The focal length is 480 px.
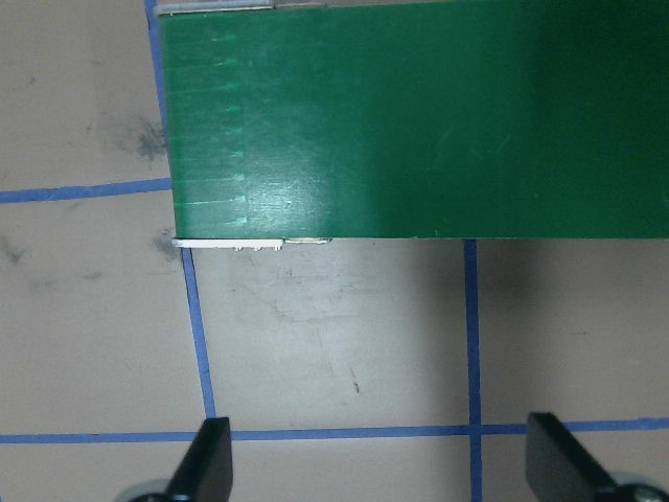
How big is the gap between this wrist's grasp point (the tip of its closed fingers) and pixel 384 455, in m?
0.31

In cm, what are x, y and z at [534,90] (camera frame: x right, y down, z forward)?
(12.6, -10.3, 31.1)

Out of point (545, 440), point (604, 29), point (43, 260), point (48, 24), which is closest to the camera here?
point (545, 440)

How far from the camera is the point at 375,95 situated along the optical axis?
317 mm

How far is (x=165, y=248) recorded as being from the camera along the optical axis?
422mm

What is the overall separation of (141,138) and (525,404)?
15.71 inches

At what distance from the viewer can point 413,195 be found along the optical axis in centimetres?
32.4

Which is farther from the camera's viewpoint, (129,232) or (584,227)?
(129,232)

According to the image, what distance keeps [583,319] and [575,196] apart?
135 mm

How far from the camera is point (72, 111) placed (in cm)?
40.5

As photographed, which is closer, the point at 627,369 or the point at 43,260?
the point at 627,369

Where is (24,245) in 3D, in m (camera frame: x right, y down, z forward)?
(-0.282, -0.004, 0.433)

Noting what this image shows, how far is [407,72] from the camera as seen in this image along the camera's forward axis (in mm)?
314

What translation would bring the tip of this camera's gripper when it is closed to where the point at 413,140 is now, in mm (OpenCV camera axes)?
(37, -131, 159)

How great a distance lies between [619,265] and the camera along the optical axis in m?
0.39

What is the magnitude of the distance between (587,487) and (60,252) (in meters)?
0.45

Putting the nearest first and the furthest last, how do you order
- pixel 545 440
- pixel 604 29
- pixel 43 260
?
pixel 545 440
pixel 604 29
pixel 43 260

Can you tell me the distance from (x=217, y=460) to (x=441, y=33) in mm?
282

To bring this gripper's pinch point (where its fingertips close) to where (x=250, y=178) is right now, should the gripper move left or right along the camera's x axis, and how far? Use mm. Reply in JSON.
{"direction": "left", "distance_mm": 73}

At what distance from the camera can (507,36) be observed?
1.010ft

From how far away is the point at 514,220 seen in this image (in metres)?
0.32

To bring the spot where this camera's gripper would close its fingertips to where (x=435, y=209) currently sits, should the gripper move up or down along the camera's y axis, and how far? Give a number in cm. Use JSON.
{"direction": "up", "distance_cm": 8.6}

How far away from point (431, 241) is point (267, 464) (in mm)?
260

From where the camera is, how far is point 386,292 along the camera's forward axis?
41.2cm

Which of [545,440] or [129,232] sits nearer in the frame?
[545,440]

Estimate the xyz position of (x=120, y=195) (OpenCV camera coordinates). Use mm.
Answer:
(-188, -47, 416)

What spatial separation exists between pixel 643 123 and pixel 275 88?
0.24m
